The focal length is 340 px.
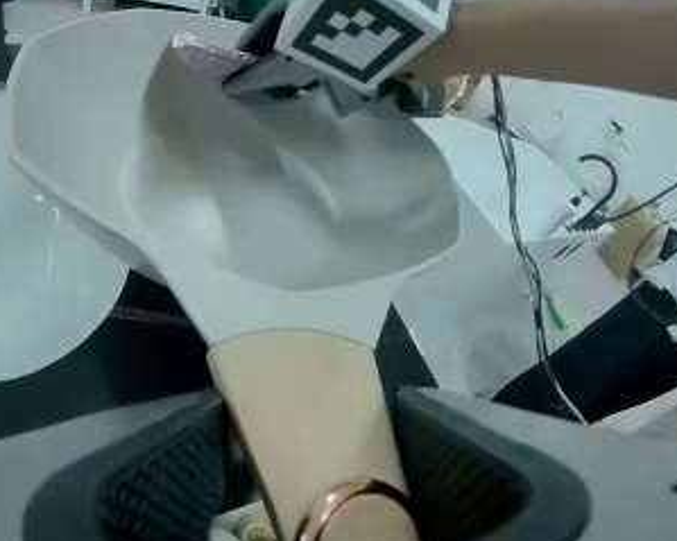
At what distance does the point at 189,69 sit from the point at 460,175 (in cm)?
93.4

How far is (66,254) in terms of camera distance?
0.175m

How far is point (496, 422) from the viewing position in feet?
0.242

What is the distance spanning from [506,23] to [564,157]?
14.416 feet

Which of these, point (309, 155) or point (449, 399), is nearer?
point (449, 399)

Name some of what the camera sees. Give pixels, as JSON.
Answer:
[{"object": "cream pan", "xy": [268, 159]}]

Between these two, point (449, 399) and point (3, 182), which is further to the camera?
point (3, 182)

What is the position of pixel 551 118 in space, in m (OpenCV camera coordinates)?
(2.626, -1.762, 3.548)

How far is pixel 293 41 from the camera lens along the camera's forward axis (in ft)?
0.490

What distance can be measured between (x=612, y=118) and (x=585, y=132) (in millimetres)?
345

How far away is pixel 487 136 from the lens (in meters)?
1.367

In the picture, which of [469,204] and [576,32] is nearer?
[576,32]

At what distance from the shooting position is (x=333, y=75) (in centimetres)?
17.4

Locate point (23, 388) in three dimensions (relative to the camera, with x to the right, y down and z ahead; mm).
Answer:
(-147, 62, 123)

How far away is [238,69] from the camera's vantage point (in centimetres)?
23.0

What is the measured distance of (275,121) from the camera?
27.7 centimetres

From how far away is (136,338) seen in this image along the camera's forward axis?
0.166 meters

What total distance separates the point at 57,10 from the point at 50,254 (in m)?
2.871
